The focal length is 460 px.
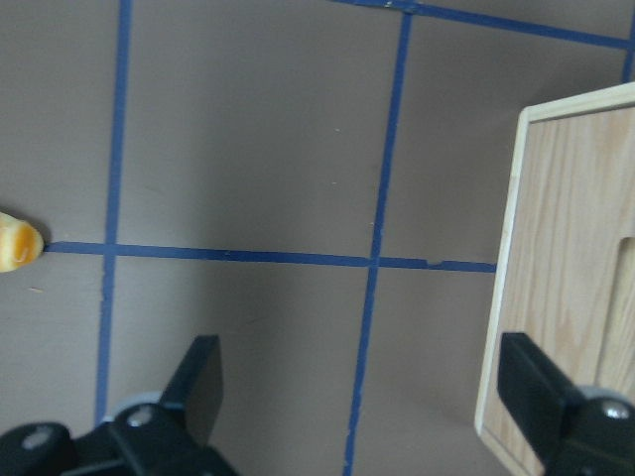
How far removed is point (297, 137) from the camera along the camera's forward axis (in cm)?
42.0

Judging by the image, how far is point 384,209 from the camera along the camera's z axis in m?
0.444

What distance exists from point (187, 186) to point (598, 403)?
36.2 centimetres

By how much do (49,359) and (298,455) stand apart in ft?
0.818

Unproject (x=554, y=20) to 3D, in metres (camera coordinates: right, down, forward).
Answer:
(0.222, -0.210, 0.449)

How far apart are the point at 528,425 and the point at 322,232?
322 millimetres

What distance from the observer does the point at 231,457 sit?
452 millimetres

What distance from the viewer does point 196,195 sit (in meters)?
0.411

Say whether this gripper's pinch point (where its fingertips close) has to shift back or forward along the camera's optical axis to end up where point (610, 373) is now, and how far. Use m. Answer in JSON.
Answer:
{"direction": "forward", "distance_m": 0.168}

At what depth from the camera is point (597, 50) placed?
461mm

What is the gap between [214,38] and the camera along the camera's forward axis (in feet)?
1.298

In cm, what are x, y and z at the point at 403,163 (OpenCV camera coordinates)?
(7.4, -7.0, 44.1)

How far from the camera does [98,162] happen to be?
39.3cm

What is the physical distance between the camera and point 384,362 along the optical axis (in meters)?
0.467

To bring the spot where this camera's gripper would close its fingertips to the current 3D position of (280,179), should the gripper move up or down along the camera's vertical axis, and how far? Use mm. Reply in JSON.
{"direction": "up", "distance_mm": 90}

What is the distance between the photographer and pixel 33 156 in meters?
0.383

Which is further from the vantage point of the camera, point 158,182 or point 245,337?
point 245,337

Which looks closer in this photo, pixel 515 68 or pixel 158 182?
pixel 158 182

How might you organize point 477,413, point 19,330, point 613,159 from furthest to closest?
1. point 477,413
2. point 19,330
3. point 613,159

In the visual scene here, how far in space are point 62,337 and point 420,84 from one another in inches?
15.57

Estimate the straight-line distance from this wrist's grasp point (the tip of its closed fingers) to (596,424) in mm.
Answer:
77

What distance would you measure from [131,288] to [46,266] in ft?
0.235

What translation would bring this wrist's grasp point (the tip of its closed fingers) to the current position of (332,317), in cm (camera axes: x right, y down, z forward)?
(-0.4, 4.0, 29.1)

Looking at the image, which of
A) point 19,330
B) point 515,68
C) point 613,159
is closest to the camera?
point 613,159

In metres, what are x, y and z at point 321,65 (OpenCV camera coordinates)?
(-0.003, -0.153, 0.415)

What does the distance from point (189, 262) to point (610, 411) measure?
0.368m

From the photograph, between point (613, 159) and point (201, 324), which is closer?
point (613, 159)
